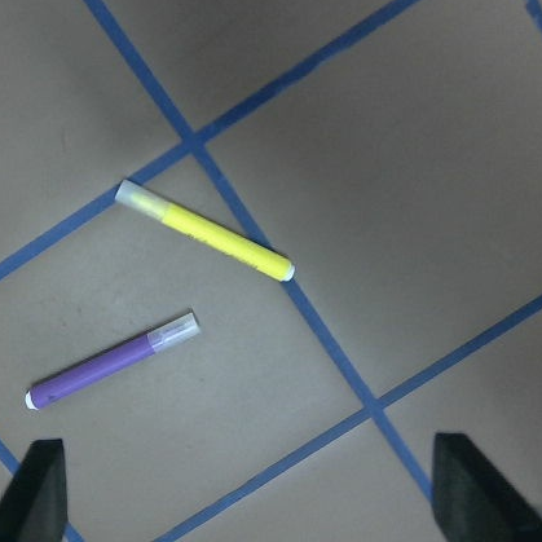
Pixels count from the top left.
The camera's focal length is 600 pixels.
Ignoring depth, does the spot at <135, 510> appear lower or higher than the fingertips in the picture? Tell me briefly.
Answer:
In the picture, the spot at <135, 510> appears lower than the fingertips.
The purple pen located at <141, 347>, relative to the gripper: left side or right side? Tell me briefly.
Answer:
Going by the photo, left.
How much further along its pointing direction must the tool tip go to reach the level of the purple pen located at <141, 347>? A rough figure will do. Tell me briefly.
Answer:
The purple pen located at <141, 347>: 25 centimetres.
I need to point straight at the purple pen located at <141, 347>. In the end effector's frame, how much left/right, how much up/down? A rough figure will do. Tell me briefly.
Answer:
Go 5 centimetres left and 5 centimetres down.
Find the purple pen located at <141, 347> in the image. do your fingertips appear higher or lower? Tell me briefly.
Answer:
The fingertips are lower in the image.
